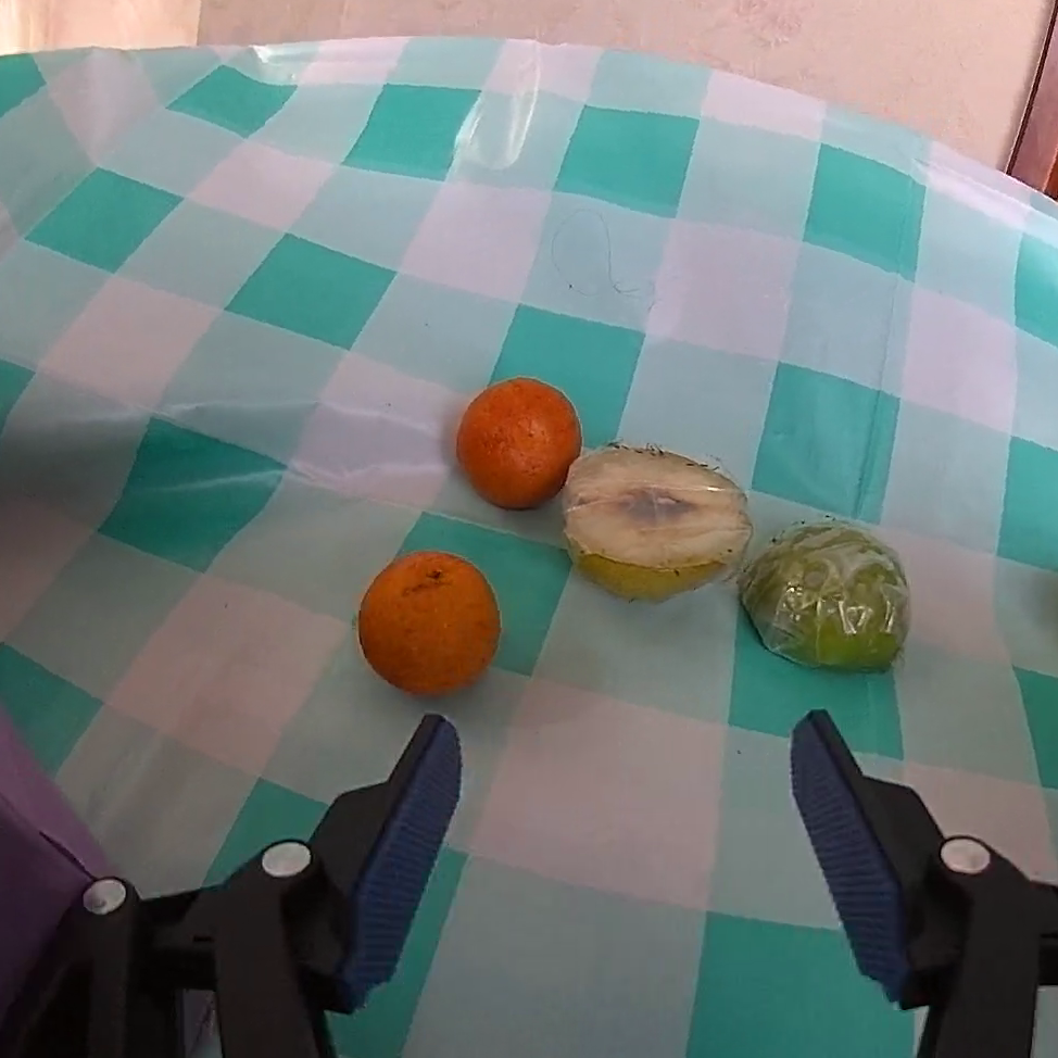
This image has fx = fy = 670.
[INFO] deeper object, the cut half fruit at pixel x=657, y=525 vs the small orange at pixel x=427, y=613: the cut half fruit
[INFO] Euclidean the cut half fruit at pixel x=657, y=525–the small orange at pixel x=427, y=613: 0.078m
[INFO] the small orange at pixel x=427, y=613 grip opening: 0.036m
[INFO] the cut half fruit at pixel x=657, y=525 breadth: 0.060m
